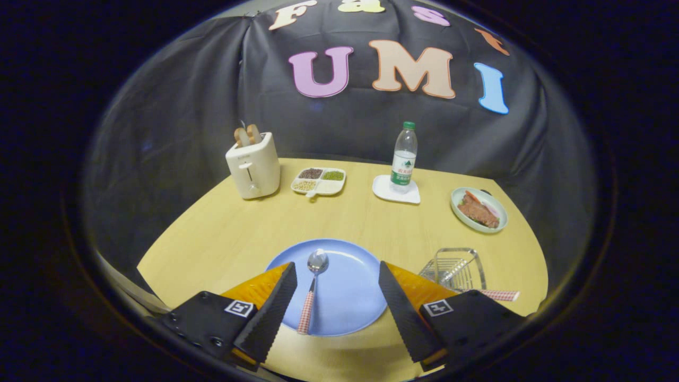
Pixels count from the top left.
<question>From this vantage point, how far off is point column 249, row 116? In m, please. Just the number.</question>
<answer>0.693</answer>
<question>Estimate the distance from the camera to point column 435, row 123. In m, please. Just the number.</question>
<answer>0.580</answer>
<question>What's the distance to point column 365, row 80 from the camera position? In m, please. Just the number.</question>
<answer>0.524</answer>
